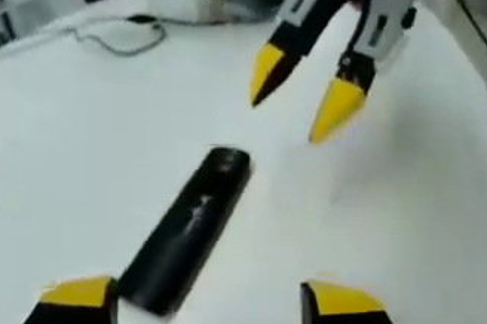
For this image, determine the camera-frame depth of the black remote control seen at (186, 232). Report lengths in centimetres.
20.9 cm
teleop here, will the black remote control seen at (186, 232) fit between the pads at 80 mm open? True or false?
True
